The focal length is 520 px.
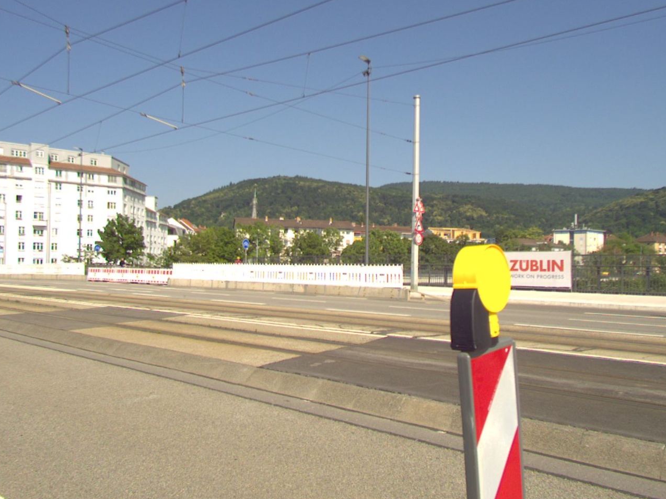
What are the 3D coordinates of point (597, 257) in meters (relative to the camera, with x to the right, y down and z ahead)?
(12.39, 0.36, 24.82)

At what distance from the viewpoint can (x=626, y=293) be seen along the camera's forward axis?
24152mm

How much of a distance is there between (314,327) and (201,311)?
16.4ft

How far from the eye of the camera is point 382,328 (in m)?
9.94

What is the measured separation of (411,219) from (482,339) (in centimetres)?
1775

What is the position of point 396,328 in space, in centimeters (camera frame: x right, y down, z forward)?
(122, 147, 1013)

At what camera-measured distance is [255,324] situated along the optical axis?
401 inches

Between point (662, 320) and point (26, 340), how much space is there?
15.9 metres

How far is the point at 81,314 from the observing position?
12.6 metres

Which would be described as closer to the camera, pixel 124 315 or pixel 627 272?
pixel 124 315

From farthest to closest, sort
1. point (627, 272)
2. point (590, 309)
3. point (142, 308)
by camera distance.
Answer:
point (627, 272), point (590, 309), point (142, 308)

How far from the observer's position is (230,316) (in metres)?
12.1

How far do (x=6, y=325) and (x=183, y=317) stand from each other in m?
3.55

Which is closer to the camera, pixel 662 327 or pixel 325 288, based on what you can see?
pixel 662 327

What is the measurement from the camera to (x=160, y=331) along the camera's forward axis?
9355 millimetres

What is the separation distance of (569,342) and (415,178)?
18.5 m

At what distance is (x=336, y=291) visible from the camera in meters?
24.4

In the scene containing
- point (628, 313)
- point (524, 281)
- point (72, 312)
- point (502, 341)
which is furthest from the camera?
point (524, 281)

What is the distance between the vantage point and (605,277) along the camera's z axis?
24.8 m

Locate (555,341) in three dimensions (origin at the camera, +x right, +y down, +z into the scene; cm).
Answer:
(360, 144, 854)

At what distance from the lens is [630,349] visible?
7.72 metres

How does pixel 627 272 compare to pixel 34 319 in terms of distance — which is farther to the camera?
pixel 627 272

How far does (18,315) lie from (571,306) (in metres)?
18.9
